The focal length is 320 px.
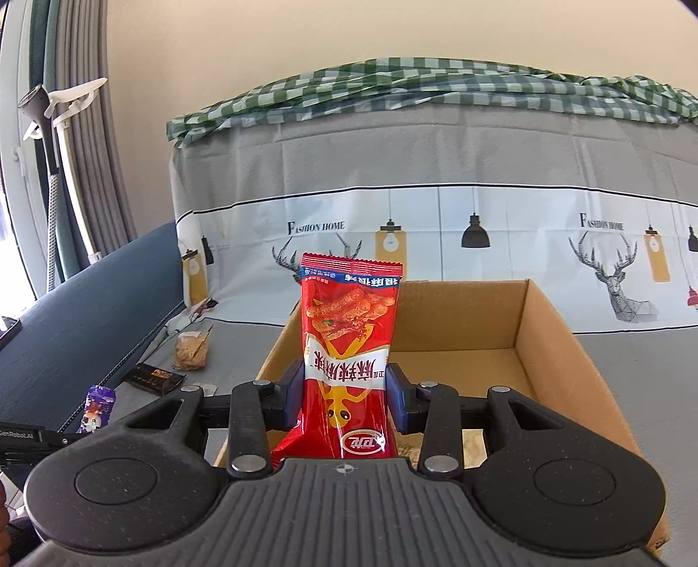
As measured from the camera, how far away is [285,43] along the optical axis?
0.66m

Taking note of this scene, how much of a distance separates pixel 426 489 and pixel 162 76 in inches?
44.67

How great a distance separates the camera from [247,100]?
0.58 meters

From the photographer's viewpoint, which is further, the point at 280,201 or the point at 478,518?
the point at 280,201

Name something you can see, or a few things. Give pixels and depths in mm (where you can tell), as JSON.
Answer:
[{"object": "purple packet", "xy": [97, 408], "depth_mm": 238}, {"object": "open cardboard box", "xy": [545, 332], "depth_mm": 305}, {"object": "red snack bag", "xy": [349, 339]}, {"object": "deer-print cover", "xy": [436, 235], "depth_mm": 608}]

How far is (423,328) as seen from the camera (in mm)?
409

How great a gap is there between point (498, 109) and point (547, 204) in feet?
0.71

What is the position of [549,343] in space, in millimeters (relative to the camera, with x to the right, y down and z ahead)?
(213, 53, 294)

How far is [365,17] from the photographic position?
1.985ft

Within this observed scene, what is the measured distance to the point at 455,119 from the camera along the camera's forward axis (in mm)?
558

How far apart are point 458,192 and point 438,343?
1.069 feet

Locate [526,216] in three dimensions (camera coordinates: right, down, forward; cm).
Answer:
(35.0, -14.9, 55.7)

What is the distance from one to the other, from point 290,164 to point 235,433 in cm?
65.5

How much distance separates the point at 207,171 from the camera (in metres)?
0.66

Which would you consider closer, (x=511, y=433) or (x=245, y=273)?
(x=511, y=433)

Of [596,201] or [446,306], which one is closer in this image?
[446,306]

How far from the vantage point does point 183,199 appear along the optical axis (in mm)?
636

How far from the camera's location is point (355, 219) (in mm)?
635
